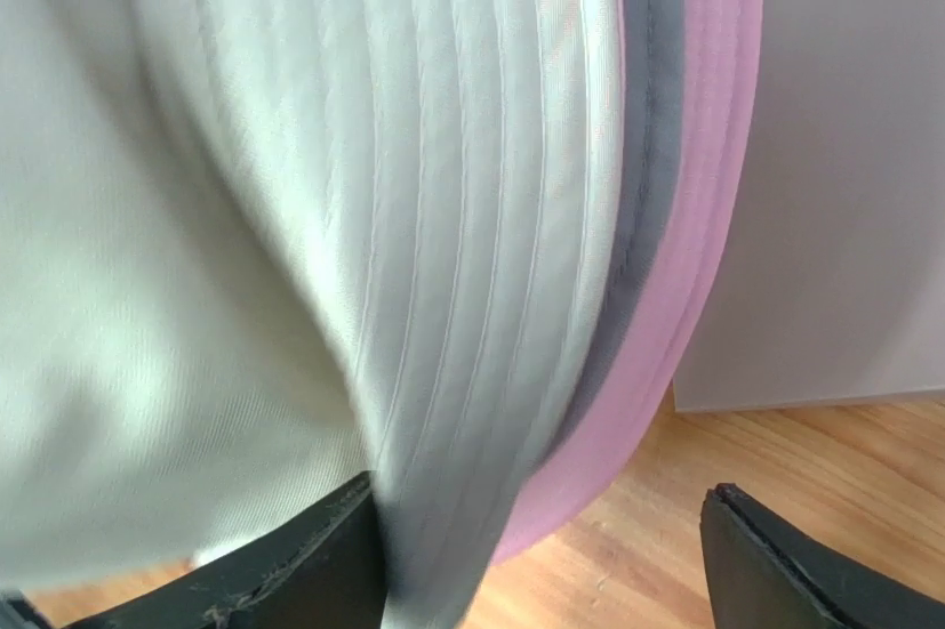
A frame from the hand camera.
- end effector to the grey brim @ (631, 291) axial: 0.011 m
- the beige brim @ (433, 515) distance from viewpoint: 0.133 m
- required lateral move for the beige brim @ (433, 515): left
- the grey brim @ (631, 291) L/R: right
